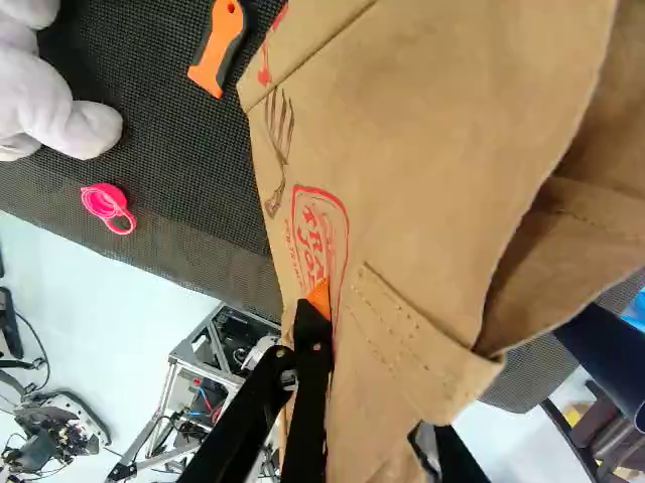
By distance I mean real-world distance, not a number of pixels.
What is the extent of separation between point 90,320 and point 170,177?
5.370 feet

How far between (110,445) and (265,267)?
2683mm

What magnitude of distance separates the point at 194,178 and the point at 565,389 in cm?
188.7

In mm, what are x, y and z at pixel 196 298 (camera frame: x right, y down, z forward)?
(-699, 242, 1241)

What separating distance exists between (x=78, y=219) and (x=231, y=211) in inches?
10.99

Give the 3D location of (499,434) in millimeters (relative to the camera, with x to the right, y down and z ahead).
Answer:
(1006, 1091, 1400)

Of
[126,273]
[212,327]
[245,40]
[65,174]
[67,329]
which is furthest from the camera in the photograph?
[67,329]

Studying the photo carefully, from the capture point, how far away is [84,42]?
296 millimetres

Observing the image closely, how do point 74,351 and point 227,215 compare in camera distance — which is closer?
point 227,215

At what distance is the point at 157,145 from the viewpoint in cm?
34.0

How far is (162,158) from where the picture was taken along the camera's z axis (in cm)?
34.6

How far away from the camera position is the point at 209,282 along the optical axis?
0.42 meters

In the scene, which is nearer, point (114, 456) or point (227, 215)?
point (227, 215)

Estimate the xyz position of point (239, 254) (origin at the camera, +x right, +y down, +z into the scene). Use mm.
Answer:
(-150, 4, 393)

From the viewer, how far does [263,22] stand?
27.5cm

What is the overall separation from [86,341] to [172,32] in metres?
1.94

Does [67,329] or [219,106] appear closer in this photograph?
[219,106]

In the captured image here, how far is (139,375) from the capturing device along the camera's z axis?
1503mm

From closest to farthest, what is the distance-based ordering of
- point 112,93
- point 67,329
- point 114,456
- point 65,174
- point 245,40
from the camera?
point 245,40
point 112,93
point 65,174
point 67,329
point 114,456

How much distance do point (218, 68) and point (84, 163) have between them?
26.8 centimetres

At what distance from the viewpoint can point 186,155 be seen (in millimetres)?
341

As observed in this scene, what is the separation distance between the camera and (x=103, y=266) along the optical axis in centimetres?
122.9

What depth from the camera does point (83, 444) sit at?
5.325 ft
